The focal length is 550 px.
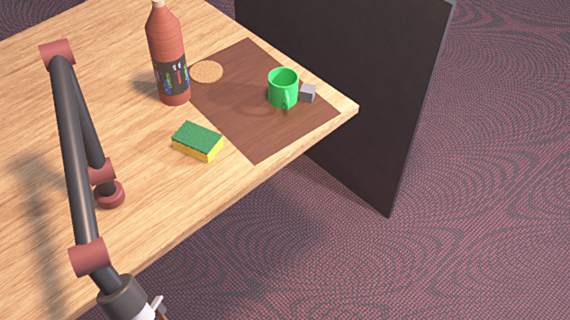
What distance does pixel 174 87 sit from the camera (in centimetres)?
145.1

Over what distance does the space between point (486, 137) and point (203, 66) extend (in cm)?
161.3

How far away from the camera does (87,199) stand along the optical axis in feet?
3.073

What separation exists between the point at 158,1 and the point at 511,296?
5.583 feet

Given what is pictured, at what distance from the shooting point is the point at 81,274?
0.885m

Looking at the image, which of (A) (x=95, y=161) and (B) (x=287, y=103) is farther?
(B) (x=287, y=103)

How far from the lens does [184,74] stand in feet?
4.738

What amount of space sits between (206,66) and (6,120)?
1.857 feet

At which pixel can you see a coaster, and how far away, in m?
[206,72], 1.588 m

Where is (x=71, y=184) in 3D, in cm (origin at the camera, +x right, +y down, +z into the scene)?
(-37.0, 4.3, 94.2)

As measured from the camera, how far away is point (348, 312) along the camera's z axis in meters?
2.087

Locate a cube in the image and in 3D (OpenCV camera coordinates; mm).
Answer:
(307, 93), at (60, -180, 1495)

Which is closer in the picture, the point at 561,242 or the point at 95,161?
the point at 95,161

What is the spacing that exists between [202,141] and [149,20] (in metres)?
0.317

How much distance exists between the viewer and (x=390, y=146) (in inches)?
82.18

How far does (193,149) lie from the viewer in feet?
4.472

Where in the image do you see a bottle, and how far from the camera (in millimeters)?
(167, 54), 1366 millimeters

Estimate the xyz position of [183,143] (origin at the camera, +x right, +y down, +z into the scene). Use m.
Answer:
(-0.254, -0.042, 1.365)

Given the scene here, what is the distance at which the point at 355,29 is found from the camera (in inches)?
74.25
